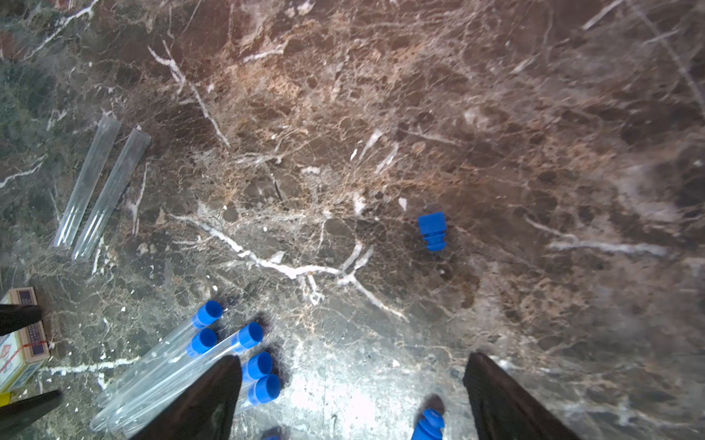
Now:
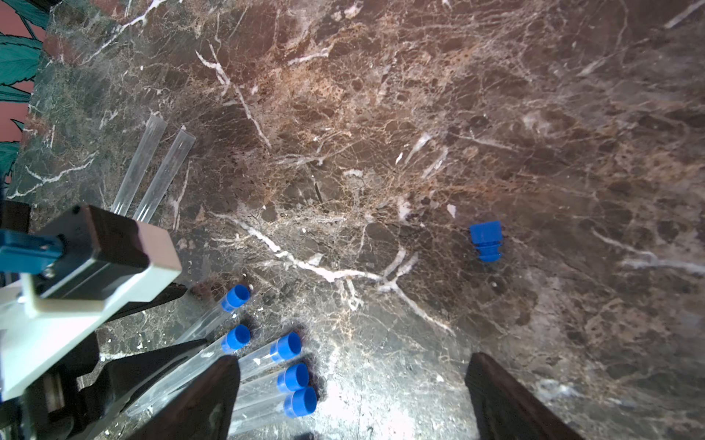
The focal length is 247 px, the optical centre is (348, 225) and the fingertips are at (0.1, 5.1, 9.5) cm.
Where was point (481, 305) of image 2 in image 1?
[431, 291]
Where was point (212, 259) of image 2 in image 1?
[174, 262]
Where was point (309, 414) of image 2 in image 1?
[274, 403]
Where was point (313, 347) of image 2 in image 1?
[277, 343]
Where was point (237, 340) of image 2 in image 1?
[202, 343]
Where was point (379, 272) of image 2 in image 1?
[338, 266]
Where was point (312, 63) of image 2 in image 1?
[267, 60]
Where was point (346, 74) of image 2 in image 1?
[301, 72]
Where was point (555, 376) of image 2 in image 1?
[496, 352]
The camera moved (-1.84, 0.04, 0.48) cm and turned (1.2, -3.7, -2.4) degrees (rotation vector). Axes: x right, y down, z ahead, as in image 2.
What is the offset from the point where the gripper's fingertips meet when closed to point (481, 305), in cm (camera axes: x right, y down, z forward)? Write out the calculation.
In image 1: (431, 291)
Lens distortion: small
Corrected for the turn = (431, 291) rotated by (-1.2, 3.7, 2.4) degrees = (447, 302)
Disparity in x = 447 − 481 = -34 px
Pixels from centre = 447 − 348 = 99 px
Depth = (focal length × move right − pixels from centre × move ahead) / disparity = (247 × (-1.84) − 99 × 0.48) / (-34) = (-454.48 − 47.52) / (-34) = -502 / (-34) = 14.8 cm
Right of the camera ≈ 8.0 cm
Down from the camera ≈ 4.4 cm
From the fingertips = (right, down, depth) − fingertips = (8.0, 4.4, 14.8) − (0.1, 5.1, 9.5) = (7.9, -0.7, 5.3) cm
Between the fingers? no
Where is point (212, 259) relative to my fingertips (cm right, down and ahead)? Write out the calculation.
In image 1: (174, 262)
Lens distortion: small
Corrected for the turn = (174, 262) rotated by (-1.2, 3.7, 2.4) degrees = (195, 259)
Disparity in x = 195 − 212 = -17 px
Pixels from centre = 195 − 348 = -153 px
Depth = (focal length × move right − pixels from centre × move ahead) / disparity = (247 × (-1.84) − (-153) × 0.48) / (-17) = (-454.48 − (-73.44)) / (-17) = -381.04 / (-17) = 22.4 cm
Right of the camera ≈ -12.4 cm
Down from the camera ≈ 2.8 cm
From the fingertips = (right, down, depth) − fingertips = (-12.4, 2.8, 22.4) − (0.1, 5.1, 9.5) = (-12.5, -2.3, 12.9) cm
Between the fingers? no
